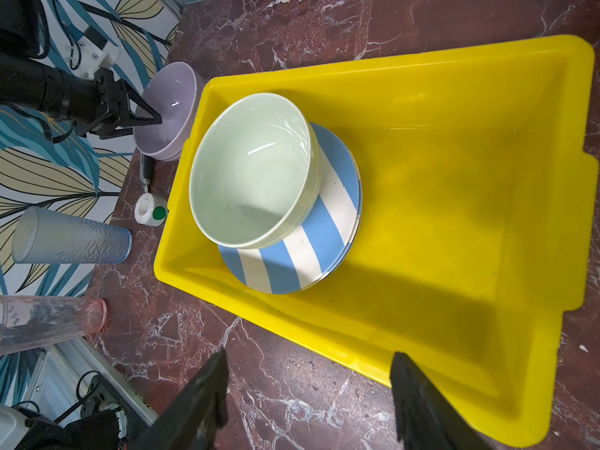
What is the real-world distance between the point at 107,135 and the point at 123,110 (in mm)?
58

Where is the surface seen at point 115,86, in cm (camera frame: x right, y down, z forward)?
(-27.1, -19.1, 37.7)

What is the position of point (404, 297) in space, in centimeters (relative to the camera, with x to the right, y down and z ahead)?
(10.9, 7.1, 26.3)

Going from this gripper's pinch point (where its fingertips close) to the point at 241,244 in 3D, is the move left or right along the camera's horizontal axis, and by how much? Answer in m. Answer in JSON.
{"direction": "left", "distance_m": 0.056}

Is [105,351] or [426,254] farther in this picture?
[105,351]

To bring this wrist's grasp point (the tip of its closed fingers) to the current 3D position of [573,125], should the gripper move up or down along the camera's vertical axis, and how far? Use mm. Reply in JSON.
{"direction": "up", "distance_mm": 107}

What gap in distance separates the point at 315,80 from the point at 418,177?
0.483ft

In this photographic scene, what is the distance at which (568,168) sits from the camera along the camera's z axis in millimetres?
150

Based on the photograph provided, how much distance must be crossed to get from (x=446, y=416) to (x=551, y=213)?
0.509 feet

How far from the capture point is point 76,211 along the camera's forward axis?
56.7 centimetres

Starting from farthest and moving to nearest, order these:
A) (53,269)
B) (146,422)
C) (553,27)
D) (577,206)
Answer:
(53,269)
(146,422)
(553,27)
(577,206)

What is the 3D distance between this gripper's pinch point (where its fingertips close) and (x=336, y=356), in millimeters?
113

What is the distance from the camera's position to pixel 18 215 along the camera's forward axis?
494 mm

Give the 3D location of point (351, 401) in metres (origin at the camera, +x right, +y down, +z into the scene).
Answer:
(0.056, 0.178, 0.275)

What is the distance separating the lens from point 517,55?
0.569 feet

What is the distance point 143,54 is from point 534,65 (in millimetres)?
737

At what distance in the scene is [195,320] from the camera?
39.7 centimetres

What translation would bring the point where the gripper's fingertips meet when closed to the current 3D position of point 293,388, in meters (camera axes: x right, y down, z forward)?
(-0.008, 0.134, 0.212)

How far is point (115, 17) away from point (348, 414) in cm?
79.8

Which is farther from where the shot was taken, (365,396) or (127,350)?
(127,350)

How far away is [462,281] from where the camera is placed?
242 millimetres

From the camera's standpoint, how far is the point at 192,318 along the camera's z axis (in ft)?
1.311

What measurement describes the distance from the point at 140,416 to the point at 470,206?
0.537 meters

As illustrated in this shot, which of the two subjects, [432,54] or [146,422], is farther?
[146,422]

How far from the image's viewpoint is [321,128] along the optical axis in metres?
0.300

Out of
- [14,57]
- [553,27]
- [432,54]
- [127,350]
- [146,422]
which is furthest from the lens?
[127,350]

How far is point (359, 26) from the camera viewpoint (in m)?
0.353
